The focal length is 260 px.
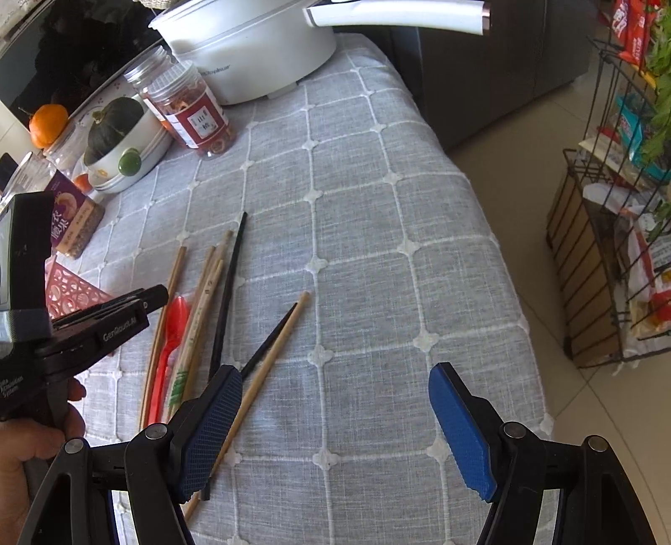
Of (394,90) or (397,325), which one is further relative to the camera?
(394,90)

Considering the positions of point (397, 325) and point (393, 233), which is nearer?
point (397, 325)

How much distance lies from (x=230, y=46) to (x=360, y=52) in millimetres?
198

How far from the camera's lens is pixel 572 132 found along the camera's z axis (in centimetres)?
59.5

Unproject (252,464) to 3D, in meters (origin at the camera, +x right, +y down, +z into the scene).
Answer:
(-0.059, 0.129, 0.184)

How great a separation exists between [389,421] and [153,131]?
431mm

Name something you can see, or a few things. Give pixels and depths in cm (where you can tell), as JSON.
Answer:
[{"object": "wire rack", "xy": [608, 252]}, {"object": "white pot", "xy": [252, 46], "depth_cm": 27.6}]

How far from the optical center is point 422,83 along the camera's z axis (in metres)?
0.42

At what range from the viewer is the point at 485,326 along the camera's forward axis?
185mm

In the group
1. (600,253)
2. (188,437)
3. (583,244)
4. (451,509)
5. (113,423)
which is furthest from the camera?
(583,244)

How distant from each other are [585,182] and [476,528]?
427 mm

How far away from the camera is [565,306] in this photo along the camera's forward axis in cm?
41.1

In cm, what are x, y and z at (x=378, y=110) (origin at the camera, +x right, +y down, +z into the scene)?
(4.5, -18.6, 29.5)

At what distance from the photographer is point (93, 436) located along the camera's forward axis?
0.732 feet

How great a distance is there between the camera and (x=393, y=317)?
20.6 cm

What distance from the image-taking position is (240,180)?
304 millimetres

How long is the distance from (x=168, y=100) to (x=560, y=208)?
57.0 centimetres

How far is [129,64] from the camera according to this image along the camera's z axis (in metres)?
0.38
